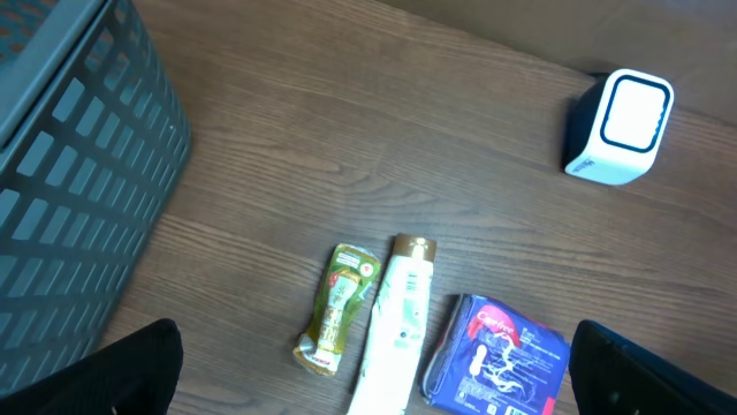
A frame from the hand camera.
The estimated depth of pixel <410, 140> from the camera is 49 centimeters.
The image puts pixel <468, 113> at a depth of 51 centimeters.
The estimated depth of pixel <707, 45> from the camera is 46 centimeters.
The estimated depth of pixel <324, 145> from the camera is 48 centimeters.
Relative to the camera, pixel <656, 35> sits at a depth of 46 centimeters.
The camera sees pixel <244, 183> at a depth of 46 centimeters.
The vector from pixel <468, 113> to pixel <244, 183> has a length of 31 centimeters.
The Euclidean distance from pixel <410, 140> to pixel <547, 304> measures 27 centimeters.
